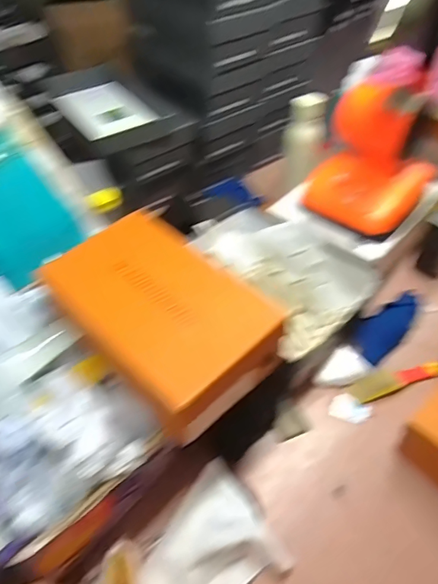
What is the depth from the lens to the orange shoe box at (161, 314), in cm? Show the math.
Edge pixels: (103, 230), (243, 397)
True size across the view ≈ 27.7 cm
Size in pixels = sqrt((243 - 103)^2 + (397 - 230)^2) = 218 px
Focal length ≈ 450 px
Distance = focal length * true size / size in pixels = 450 * 27.7 / 218 = 57.2 cm
